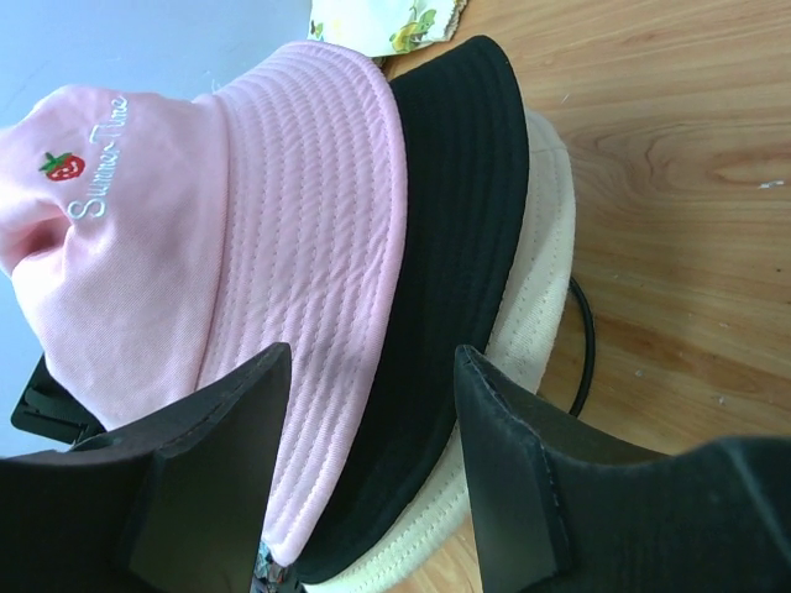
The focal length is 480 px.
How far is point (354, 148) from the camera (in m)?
0.161
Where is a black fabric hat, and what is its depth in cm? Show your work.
Position in the image: (460, 104)
Edges: (379, 538), (480, 37)
Size in pixels = √((480 − 379)² + (538 − 37)²) = 511 px
Actual size ≈ 19.7 cm
Distance = focal length × actual size / size in pixels = 480 × 19.7 / 511 = 18.5 cm
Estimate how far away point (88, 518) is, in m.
0.053
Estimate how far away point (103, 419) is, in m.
0.162
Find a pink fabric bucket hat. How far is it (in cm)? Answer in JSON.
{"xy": [182, 235], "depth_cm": 15.3}
